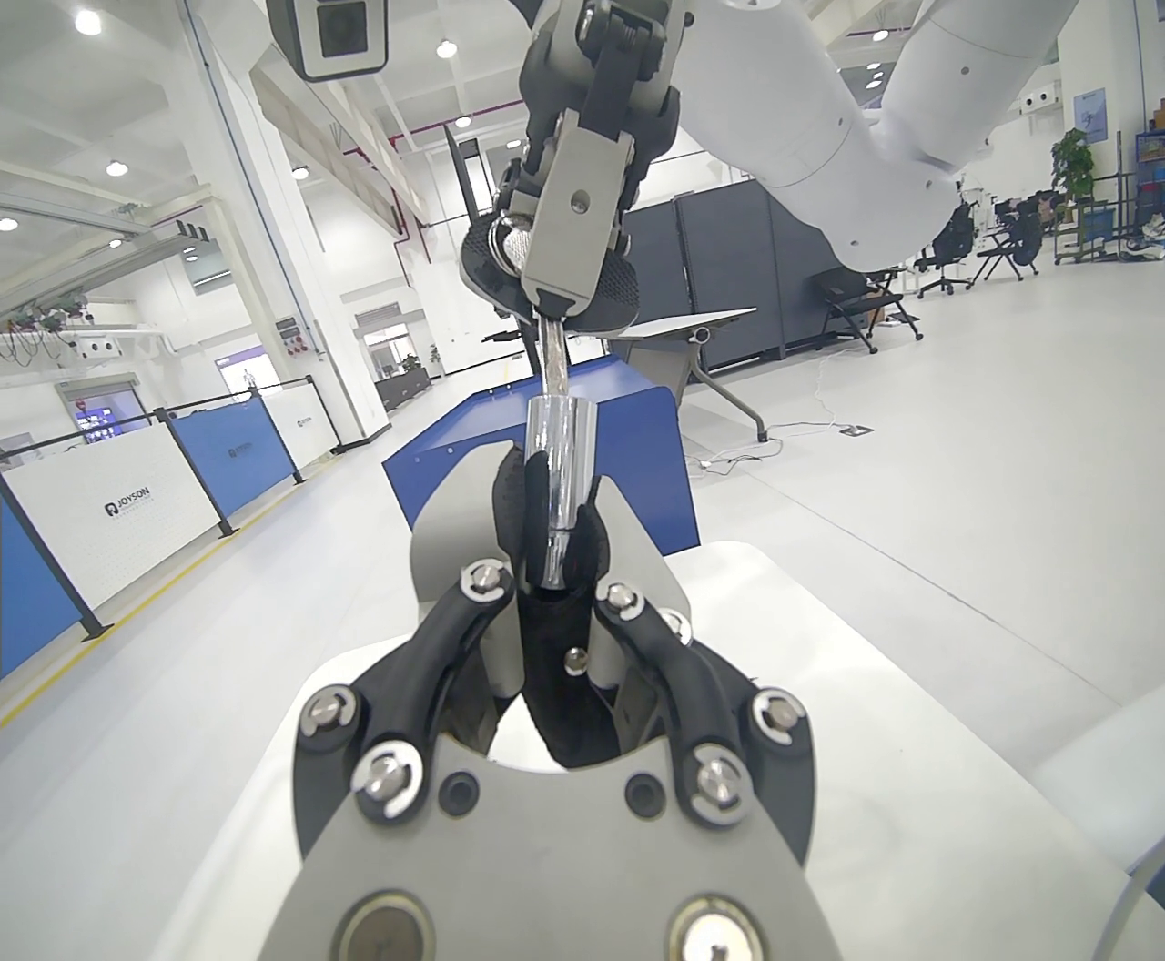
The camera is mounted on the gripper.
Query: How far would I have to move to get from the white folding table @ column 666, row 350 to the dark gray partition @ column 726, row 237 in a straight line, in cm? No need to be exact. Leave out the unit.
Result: 208
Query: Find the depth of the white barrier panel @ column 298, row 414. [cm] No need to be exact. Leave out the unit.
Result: 537
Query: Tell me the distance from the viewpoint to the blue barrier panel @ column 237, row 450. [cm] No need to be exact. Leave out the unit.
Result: 424
